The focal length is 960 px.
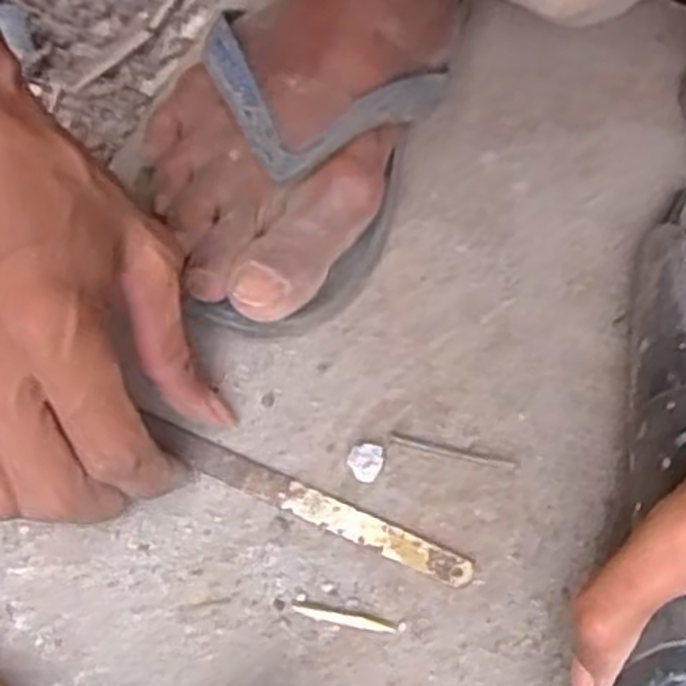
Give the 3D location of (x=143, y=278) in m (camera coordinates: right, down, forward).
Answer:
(-0.065, -0.019, 0.338)

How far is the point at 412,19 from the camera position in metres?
0.435

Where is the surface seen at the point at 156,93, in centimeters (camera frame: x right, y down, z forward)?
(-8.9, -11.9, 51.3)

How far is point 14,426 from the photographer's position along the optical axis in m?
0.308

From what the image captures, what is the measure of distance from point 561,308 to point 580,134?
108 millimetres

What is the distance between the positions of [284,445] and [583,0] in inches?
8.28

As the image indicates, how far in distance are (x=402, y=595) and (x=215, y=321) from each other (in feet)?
0.440

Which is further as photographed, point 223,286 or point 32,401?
point 223,286

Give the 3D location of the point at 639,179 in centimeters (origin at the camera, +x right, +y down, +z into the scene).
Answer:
(14.1, -7.6, 45.6)

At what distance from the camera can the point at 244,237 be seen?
398 mm

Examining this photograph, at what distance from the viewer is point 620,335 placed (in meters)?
0.400

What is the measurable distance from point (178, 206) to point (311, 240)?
0.060 meters

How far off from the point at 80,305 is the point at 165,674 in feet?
0.400

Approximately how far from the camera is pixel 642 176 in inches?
18.01

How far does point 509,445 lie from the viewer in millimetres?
368

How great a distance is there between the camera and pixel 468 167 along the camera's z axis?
1.523ft

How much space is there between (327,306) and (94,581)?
14.5cm

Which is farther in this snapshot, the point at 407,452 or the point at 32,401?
the point at 407,452

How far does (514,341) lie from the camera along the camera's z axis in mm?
400

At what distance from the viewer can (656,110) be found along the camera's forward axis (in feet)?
1.597
